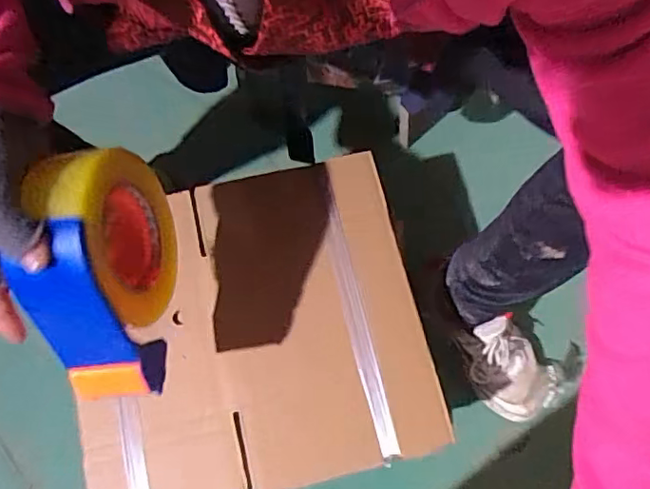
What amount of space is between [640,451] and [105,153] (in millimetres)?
396

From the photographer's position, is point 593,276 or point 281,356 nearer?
point 593,276

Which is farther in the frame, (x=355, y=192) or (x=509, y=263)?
(x=355, y=192)

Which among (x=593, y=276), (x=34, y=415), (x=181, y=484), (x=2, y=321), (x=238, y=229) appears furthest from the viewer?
(x=34, y=415)

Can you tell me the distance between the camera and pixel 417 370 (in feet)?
1.781

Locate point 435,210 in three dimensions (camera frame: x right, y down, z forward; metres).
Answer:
(0.163, -0.049, 0.819)

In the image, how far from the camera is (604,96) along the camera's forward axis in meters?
0.254

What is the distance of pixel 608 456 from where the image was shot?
32.6cm

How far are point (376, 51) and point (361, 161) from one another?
12.6cm

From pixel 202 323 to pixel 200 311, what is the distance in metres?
0.013

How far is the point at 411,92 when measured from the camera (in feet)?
2.129

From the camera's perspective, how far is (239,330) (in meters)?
0.567

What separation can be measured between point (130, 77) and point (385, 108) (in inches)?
14.06

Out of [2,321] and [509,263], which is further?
[509,263]

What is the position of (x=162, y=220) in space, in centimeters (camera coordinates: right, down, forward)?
(-13.2, -1.9, 47.5)

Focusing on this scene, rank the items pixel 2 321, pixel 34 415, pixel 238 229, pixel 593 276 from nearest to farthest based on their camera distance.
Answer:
pixel 593 276
pixel 2 321
pixel 238 229
pixel 34 415

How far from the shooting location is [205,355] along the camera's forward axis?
1.807 ft

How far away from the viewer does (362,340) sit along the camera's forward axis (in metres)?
0.556

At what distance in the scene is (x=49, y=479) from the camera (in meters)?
0.741

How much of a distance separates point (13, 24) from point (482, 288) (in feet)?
1.544

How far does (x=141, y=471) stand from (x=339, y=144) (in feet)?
1.727

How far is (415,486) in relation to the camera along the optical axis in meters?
0.704

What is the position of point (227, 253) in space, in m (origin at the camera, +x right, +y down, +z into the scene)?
(-0.099, 0.010, 0.589)
